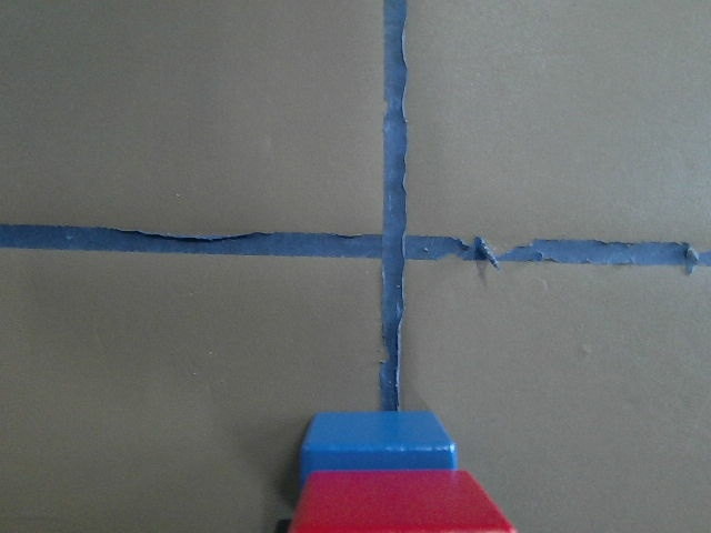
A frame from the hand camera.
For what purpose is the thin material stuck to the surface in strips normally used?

It is adhesive tape, which is normally used for masking or marking surfaces.

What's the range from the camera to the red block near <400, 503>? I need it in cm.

13.3

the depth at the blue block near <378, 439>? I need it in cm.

17.2

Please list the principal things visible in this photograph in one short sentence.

The photograph shows a brownish surface, crossed strips of blue tape, a blue block and a red block.

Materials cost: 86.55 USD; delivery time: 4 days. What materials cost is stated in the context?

86.55 USD

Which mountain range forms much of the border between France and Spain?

The Pyrenees

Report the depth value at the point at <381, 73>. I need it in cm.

22.0

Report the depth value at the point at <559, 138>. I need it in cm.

22.0

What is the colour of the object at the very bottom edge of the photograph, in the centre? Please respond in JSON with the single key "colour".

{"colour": "red"}

